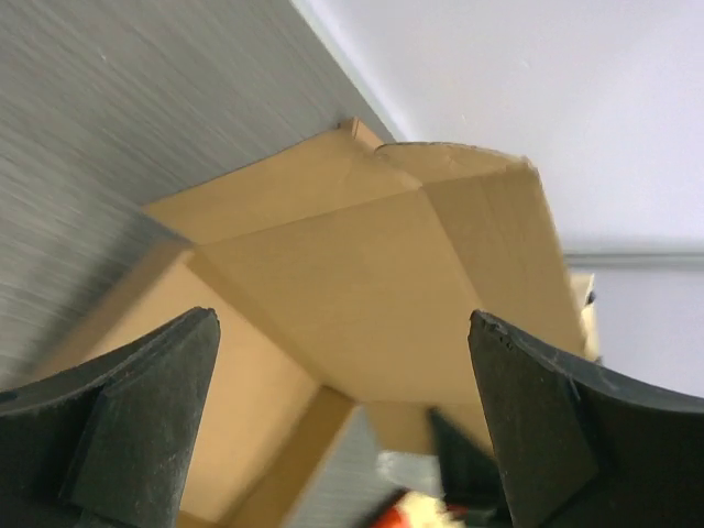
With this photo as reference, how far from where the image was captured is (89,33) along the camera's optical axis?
345 millimetres

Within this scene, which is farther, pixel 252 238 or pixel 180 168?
pixel 180 168

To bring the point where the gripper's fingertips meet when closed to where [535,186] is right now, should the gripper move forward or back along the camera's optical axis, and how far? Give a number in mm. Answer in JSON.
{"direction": "forward", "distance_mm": 40}

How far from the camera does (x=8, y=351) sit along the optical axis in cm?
30.8

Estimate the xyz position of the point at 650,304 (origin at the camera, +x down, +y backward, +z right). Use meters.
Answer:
(0.072, -0.818, 0.570)

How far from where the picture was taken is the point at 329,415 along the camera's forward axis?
18.65 inches

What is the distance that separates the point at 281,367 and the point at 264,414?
0.171 ft

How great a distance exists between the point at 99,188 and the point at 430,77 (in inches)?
18.16

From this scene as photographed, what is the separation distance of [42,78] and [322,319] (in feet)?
0.925

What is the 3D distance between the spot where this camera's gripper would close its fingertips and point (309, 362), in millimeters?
321

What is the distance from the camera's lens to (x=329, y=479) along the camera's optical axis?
585 mm

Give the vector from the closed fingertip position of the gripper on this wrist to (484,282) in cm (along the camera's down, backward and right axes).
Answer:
(-0.9, -10.0, 7.9)

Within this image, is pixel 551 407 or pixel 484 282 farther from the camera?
pixel 484 282

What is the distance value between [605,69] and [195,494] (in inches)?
26.33

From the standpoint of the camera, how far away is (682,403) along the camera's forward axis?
0.224 ft

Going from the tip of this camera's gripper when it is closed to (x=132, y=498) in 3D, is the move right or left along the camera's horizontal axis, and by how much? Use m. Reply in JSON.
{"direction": "left", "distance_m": 0.043}

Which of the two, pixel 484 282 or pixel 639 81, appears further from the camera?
pixel 639 81

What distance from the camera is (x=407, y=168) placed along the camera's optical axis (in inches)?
8.18

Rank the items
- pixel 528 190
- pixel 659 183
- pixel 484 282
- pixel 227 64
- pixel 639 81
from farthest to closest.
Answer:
pixel 659 183 → pixel 639 81 → pixel 227 64 → pixel 484 282 → pixel 528 190

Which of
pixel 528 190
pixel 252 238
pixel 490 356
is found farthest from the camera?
pixel 252 238

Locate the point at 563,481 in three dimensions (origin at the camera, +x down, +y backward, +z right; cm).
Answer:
(4.2, -8.4, 4.2)

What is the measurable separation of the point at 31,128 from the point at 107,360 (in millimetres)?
313

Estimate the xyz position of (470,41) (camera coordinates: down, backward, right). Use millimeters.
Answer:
(-286, -544, 149)

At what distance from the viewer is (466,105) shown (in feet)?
2.099

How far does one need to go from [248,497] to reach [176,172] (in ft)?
1.121

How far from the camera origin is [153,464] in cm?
9.9

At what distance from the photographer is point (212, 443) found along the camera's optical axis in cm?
43.1
